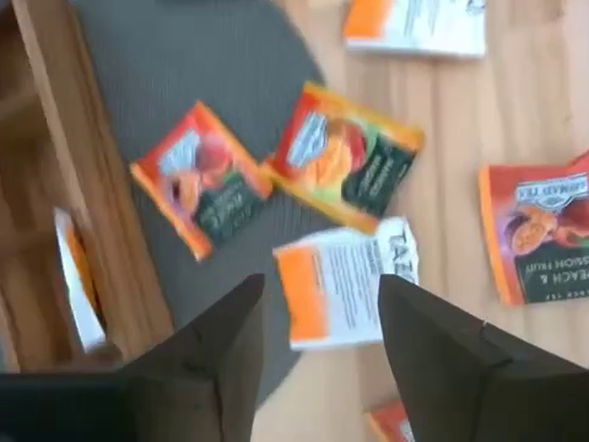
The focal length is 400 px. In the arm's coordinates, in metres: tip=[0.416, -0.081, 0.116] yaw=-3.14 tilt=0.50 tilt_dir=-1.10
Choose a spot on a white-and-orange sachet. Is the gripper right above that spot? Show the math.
White-and-orange sachet: pixel (338, 285)
Going straight down, the gripper lands at: (356, 273)
Offset right in the image ≈ -0.010 m
Offset up in the image ≈ -0.007 m
Image right, in the arm's axes = (cos(yaw), sin(yaw)) = (cos(-3.14), sin(-3.14)) = (-1.000, -0.002)
Image up, in the arm's axes = (-sin(yaw), cos(yaw)) = (0.002, -1.000)
Move = offset right × image right + offset up × image up = -0.010 × (-1.000, -0.002) + (-0.007) × (0.002, -1.000) = (0.010, 0.007) m
Goal = tip + move = (0.416, -0.081) + (0.010, 0.007) = (0.426, -0.074) m
Distance to move = √(0.010² + 0.007²) = 0.012 m
Lined up (within 0.02 m)? 0.012 < 0.02, so yes
